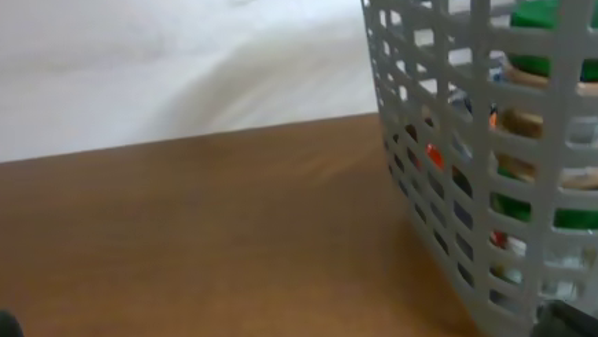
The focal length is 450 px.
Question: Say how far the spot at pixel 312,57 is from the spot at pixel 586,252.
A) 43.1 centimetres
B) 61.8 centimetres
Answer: A

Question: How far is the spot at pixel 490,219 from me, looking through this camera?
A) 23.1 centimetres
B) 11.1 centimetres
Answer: A

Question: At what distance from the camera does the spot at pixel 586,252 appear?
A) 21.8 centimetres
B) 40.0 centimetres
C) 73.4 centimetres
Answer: A

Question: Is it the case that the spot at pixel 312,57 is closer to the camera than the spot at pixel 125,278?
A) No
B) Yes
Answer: A

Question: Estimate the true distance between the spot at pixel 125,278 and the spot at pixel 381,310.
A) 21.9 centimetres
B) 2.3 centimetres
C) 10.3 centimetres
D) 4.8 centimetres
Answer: A

